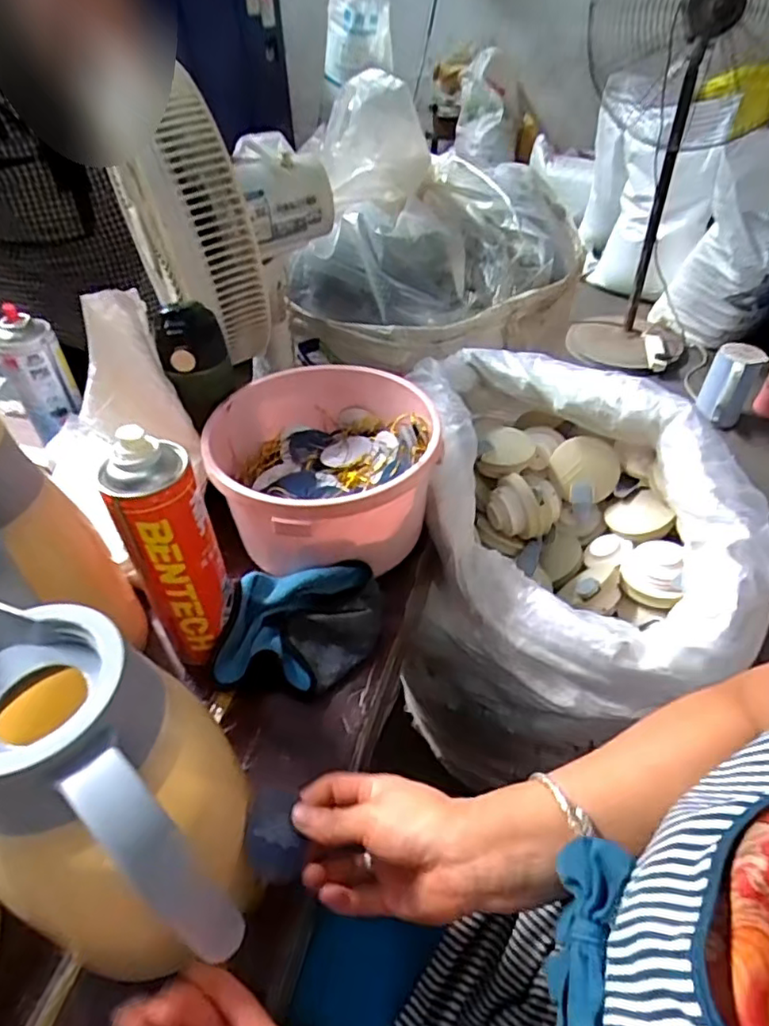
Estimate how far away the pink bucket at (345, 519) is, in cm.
59.9
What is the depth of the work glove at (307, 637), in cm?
53.8
